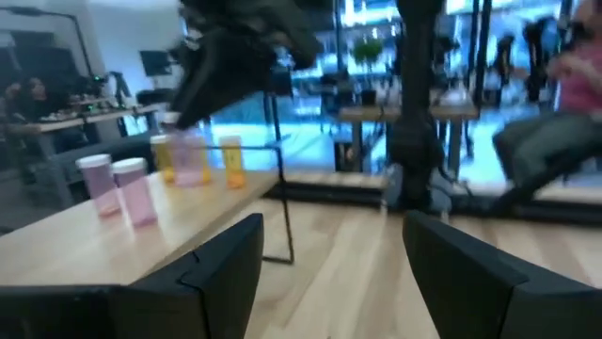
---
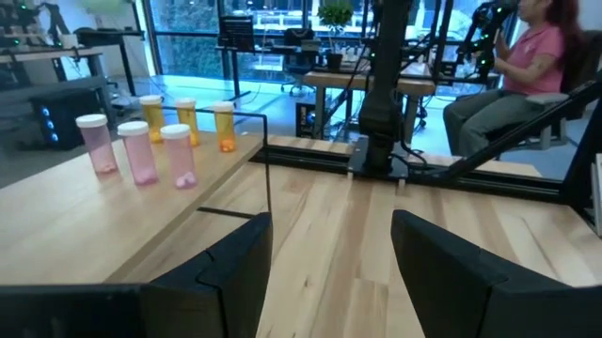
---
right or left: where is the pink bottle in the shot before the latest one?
Left.
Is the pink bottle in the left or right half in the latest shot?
Left.
